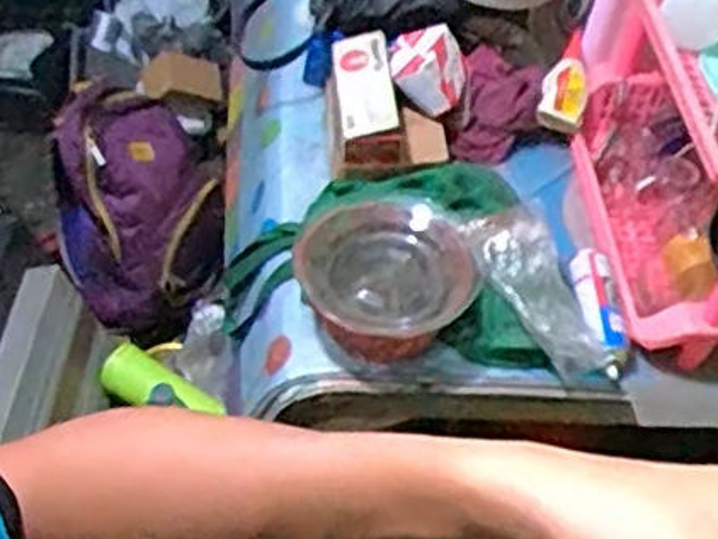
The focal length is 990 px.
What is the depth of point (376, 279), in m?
1.085
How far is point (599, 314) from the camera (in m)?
1.138
